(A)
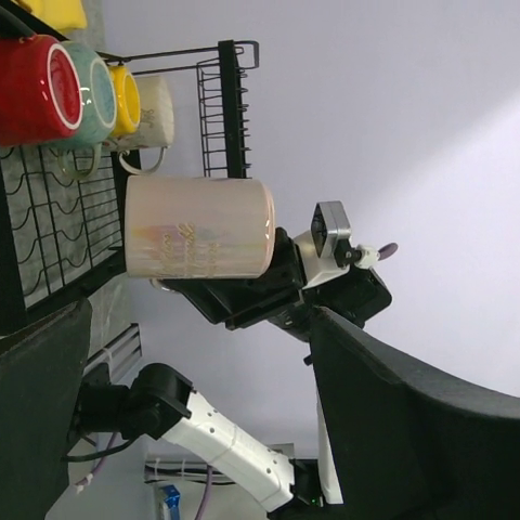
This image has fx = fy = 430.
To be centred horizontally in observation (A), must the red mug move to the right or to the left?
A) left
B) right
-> B)
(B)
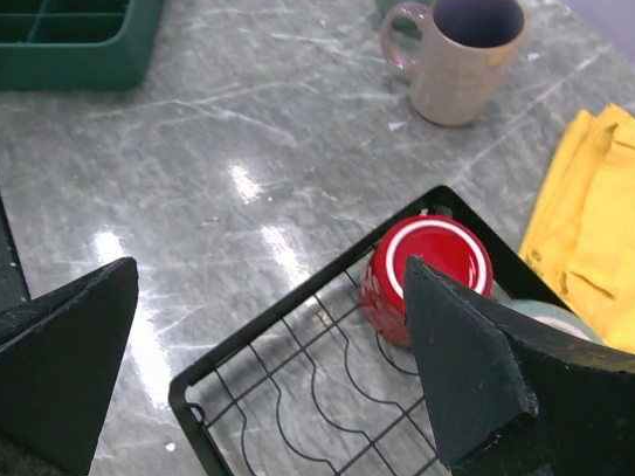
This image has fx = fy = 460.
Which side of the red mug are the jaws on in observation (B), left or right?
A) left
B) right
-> A)
